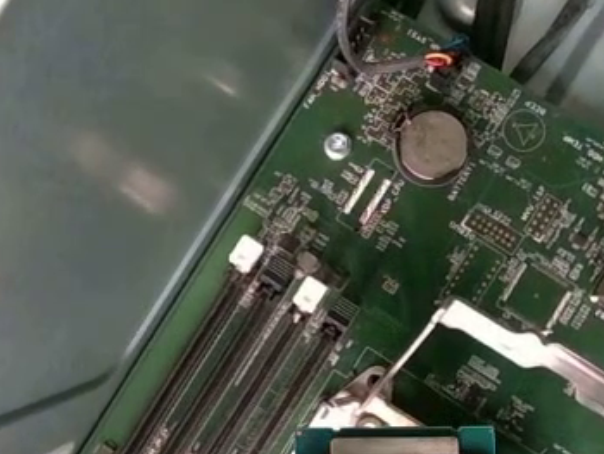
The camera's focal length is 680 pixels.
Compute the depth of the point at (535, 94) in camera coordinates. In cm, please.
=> About 19.8 centimeters from the camera.
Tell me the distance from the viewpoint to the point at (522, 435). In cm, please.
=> Approximately 19.1 centimeters.
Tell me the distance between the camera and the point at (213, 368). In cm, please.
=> 20.0 centimeters or so.
